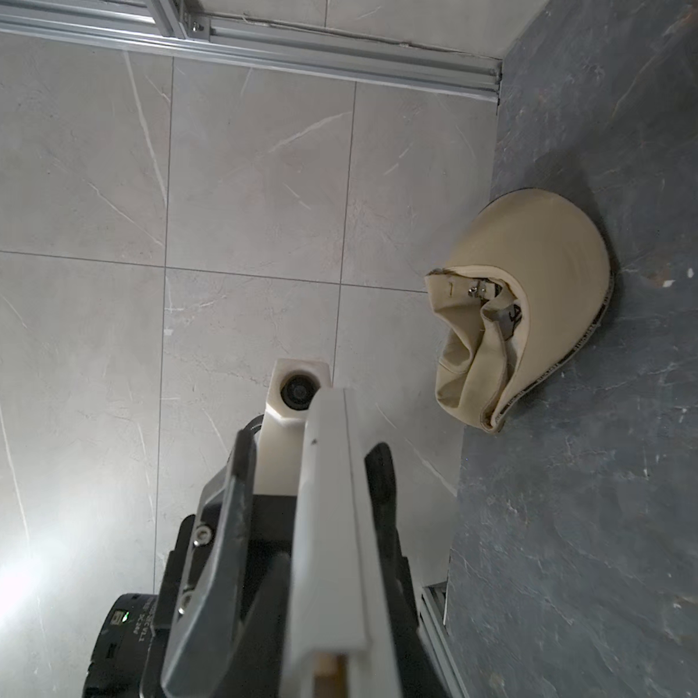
depth of the tan hat at [522, 287]
A. 60.9 centimetres
B. 36.5 centimetres
B
30 centimetres wide hole, the tan hat at [522, 287] pass or not
A. No
B. Yes
B
